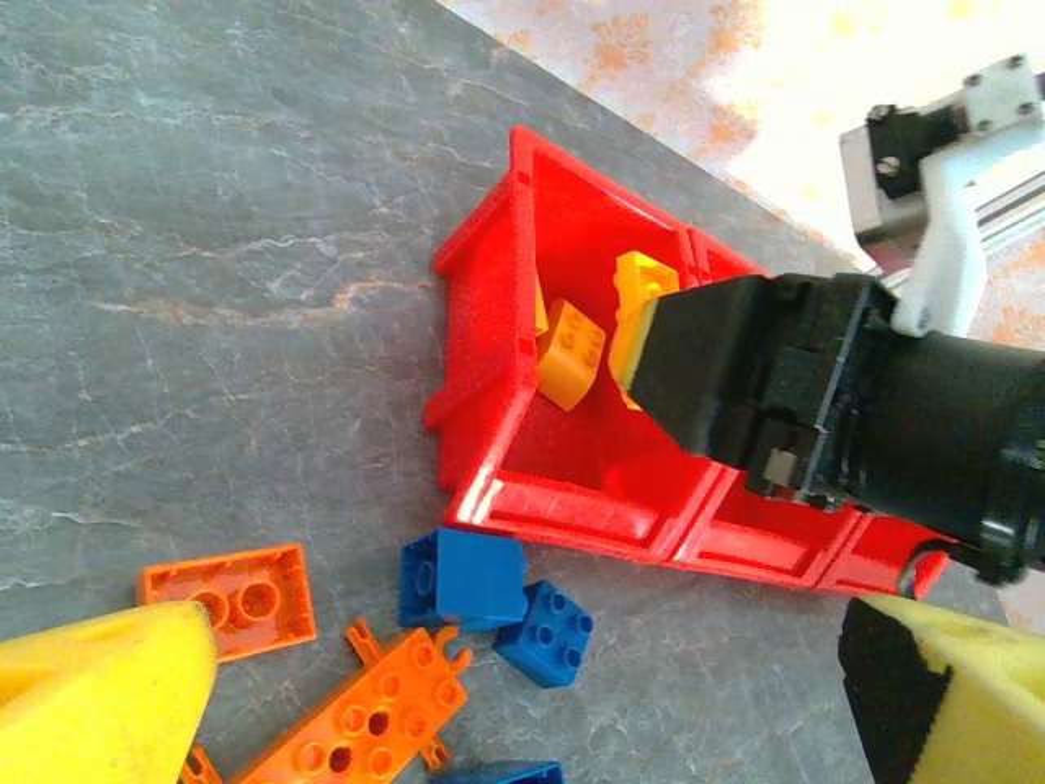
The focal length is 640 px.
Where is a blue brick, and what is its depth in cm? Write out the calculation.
Location: (542, 645)
Opposite edges: (525, 674), (570, 600)
Size in pixels = √((570 - 525)² + (674 - 600)²) = 87 px
Real size ≈ 3.6 cm
Depth = focal length × real size / size in pixels = 640 × 3.6 / 87 = 26.5 cm
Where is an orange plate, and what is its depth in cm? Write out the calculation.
Location: (255, 596)
Opposite edges: (217, 555), (234, 658)
Size in pixels = √((234 - 217)² + (658 - 555)²) = 104 px
Real size ≈ 3.3 cm
Depth = focal length × real size / size in pixels = 640 × 3.3 / 104 = 20.3 cm
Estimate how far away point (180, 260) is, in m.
0.26
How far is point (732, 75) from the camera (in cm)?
55.5
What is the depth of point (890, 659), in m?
0.08
